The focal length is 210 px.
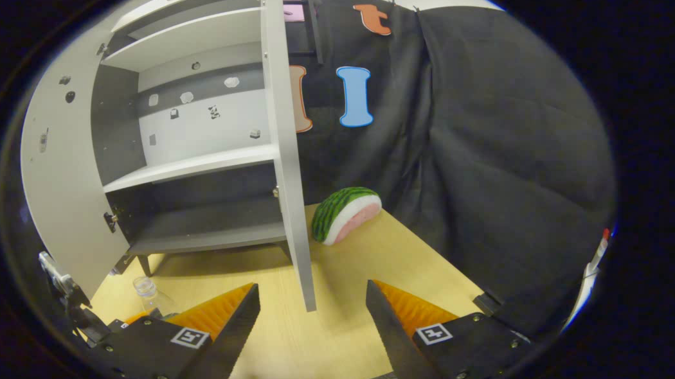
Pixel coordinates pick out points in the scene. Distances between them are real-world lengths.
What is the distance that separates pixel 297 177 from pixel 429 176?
0.909m

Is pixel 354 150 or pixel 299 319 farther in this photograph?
pixel 354 150

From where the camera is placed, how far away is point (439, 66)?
0.695m

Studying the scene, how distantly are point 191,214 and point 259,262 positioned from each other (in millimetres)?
295

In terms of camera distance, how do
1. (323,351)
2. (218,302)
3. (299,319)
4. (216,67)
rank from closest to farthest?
1. (218,302)
2. (323,351)
3. (299,319)
4. (216,67)

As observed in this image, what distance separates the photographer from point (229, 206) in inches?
23.90

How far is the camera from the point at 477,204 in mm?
760

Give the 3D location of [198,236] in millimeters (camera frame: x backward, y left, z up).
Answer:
(-442, 369, -139)

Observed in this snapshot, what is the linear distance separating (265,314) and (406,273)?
365 millimetres

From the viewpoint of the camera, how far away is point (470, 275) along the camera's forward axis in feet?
2.649

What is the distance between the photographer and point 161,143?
0.482m

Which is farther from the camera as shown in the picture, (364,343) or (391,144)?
(391,144)

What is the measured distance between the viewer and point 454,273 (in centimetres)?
45.8

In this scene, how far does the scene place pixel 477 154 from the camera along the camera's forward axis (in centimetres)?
71.6

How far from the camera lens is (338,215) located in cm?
56.8

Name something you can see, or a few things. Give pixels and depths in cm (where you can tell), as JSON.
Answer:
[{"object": "bottle", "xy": [148, 292]}, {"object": "watermelon slice", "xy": [346, 212], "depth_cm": 56.3}]

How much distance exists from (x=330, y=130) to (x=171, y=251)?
673 millimetres

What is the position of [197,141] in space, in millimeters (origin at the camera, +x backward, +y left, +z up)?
(-538, 450, 191)
